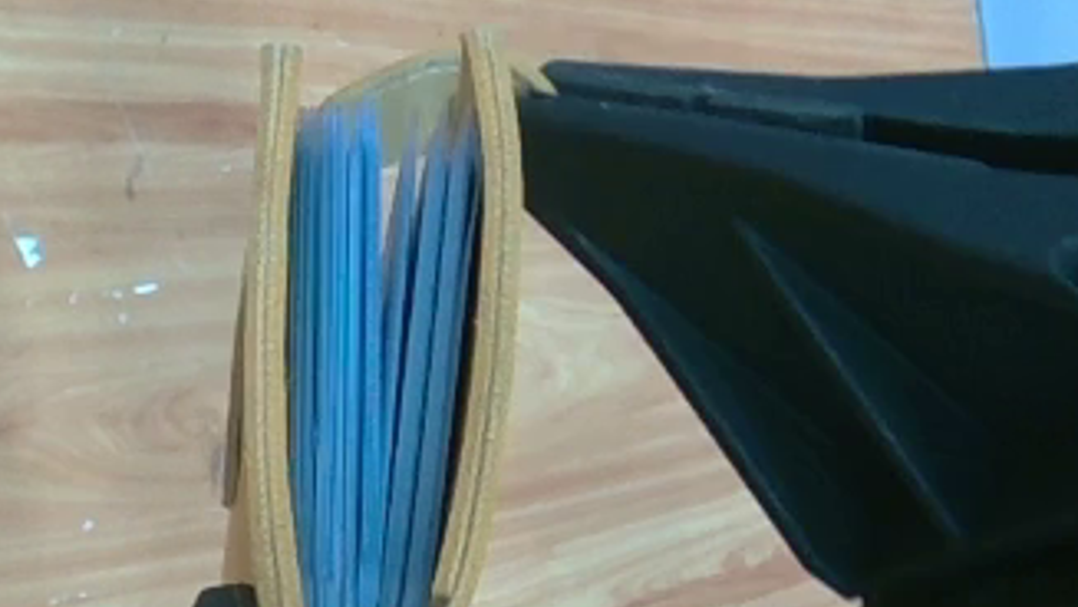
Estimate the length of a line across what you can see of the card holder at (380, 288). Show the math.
Physical span ~ 2.2 cm
Edge pixels: (231, 430), (497, 455)
Span in the image = sqrt((497 - 231)**2 + (455 - 430)**2) = 267 px
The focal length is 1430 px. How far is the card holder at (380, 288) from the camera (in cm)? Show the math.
Distance = focal length * physical span / span in the image = 1430 * 2.2 / 267 = 11.8 cm
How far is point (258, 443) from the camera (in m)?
0.12
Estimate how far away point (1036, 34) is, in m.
0.88
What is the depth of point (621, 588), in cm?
59.1
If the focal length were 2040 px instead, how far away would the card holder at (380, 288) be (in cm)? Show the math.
Distance = focal length * physical span / span in the image = 2040 * 2.2 / 267 = 16.8 cm
